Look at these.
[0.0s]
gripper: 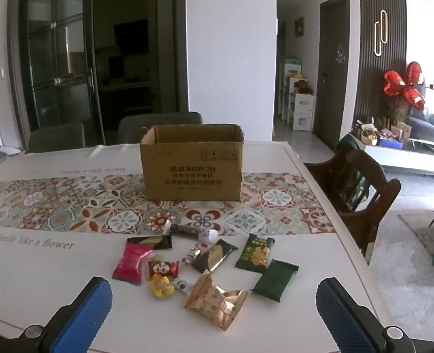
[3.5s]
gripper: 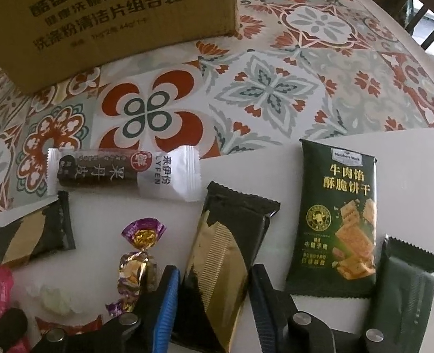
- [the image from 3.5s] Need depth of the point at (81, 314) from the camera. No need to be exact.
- 0.1 meters
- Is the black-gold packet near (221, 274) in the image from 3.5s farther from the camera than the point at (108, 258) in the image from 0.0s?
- no
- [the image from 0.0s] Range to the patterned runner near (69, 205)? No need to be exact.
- 0.6 meters
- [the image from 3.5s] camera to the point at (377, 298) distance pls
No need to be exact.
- 0.1 meters
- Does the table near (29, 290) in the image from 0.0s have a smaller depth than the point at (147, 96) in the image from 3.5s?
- no
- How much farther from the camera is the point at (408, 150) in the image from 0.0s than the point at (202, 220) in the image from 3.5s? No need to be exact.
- 2.0 meters
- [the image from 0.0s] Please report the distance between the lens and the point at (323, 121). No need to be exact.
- 3.3 meters
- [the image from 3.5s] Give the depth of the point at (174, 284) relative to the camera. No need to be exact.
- 0.1 meters
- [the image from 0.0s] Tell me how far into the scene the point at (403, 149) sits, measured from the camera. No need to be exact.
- 2.1 meters
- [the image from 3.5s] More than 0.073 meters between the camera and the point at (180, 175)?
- yes
